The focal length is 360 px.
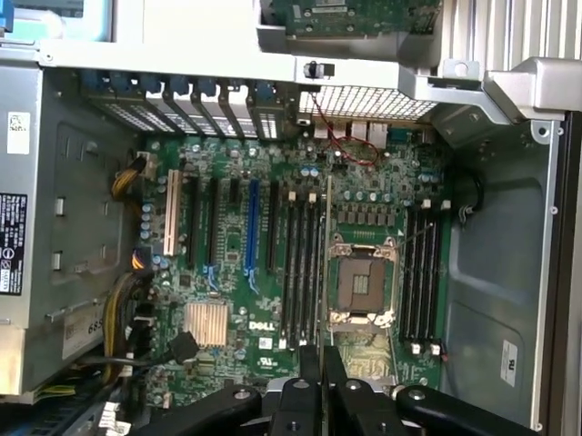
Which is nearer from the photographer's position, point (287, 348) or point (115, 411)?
point (115, 411)

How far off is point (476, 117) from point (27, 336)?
1.113 feet

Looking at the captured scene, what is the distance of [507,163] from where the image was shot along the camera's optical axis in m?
0.283

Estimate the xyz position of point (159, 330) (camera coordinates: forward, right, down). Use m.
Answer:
(0.373, -0.137, 0.113)

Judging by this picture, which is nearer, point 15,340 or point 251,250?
point 15,340

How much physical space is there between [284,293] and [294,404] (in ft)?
0.932

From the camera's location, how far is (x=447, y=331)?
14.55 inches

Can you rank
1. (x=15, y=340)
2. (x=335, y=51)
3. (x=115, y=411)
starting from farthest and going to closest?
(x=335, y=51) > (x=115, y=411) > (x=15, y=340)

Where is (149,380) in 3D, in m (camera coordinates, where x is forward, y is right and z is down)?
(0.371, -0.147, 0.165)

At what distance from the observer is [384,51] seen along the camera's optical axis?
1.261 ft

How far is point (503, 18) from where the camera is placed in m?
0.395

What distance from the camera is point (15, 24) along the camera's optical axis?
247mm

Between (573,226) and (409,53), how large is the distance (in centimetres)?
24.7

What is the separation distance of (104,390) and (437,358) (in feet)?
1.072

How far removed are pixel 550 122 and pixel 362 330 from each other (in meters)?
0.244

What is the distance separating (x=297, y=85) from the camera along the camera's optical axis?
0.760ft

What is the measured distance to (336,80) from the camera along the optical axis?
0.729ft

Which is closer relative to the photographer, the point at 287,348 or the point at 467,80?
the point at 467,80

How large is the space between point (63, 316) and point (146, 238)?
0.125m

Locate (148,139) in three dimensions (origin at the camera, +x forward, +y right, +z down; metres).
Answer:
(0.370, -0.147, -0.086)

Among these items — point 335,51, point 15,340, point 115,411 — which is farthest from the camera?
point 335,51

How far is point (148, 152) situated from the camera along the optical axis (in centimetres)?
34.8

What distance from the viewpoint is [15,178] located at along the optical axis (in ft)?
0.730
